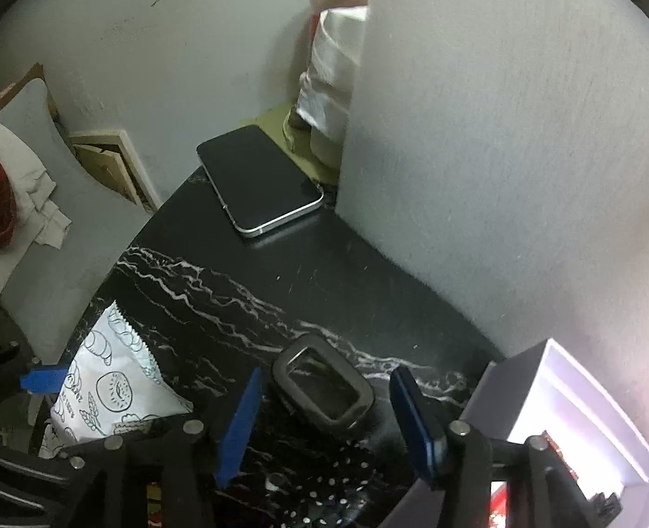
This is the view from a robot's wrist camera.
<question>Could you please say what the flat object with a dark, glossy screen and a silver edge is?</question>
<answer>A phone</answer>
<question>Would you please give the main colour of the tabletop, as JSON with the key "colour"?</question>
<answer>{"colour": "black"}</answer>
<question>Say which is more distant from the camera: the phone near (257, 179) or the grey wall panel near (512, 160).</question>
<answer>The phone, by depth.</answer>
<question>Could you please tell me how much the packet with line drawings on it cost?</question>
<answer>Sorry, the photo can't tell me.</answer>
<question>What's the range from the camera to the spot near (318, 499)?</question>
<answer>It's 0.111m away.</answer>
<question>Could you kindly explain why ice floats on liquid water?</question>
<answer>Ice floats because it is less dense than liquid water.</answer>
